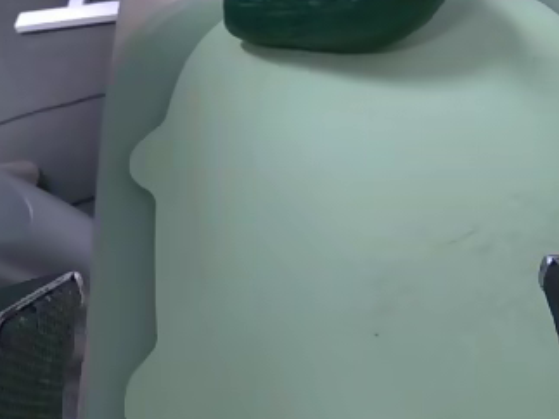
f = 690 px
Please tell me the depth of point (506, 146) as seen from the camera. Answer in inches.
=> I'd say 9.2 in.
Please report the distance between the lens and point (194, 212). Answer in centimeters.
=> Looks like 23.0 cm.
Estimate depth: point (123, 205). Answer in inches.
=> I'd say 9.3 in.
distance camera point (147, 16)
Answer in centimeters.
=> That's 31.8 cm.
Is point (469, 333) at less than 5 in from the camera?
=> No.
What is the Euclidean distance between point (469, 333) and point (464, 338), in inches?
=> Roughly 0.1 in.
